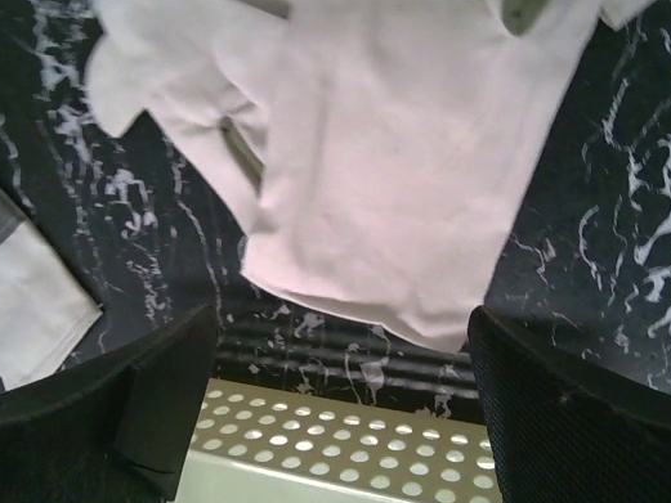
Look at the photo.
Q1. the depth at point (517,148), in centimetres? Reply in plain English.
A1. Looks like 23.2 cm.

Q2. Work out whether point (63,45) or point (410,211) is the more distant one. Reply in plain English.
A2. Point (63,45) sits farther back.

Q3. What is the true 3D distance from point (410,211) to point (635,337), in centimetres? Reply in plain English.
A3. Somewhere around 12.7 cm.

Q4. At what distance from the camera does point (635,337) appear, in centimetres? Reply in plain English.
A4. Its depth is about 24.2 cm.

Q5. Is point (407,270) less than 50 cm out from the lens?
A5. yes

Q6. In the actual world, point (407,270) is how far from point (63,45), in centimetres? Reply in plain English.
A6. Close to 25.8 cm.

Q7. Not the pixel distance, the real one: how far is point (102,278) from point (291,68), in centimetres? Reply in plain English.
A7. My estimate is 20.9 cm.

